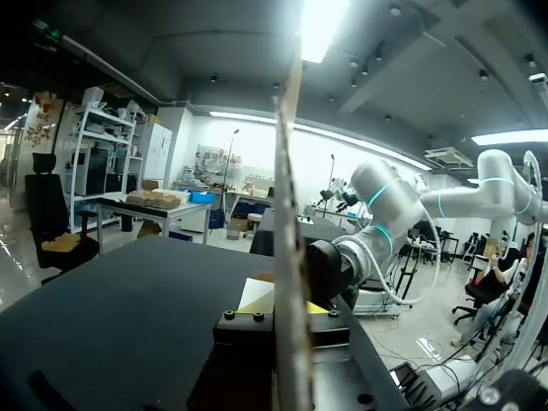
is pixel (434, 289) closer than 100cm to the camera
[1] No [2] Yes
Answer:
[1]
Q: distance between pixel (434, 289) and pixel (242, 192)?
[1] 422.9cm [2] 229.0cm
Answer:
[1]
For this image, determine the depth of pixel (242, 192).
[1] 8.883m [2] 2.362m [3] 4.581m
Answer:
[3]
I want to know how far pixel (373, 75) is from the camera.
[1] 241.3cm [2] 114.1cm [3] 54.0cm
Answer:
[1]
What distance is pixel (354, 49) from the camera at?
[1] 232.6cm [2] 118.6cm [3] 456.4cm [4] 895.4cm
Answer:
[1]
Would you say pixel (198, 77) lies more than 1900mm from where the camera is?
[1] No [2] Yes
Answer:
[2]
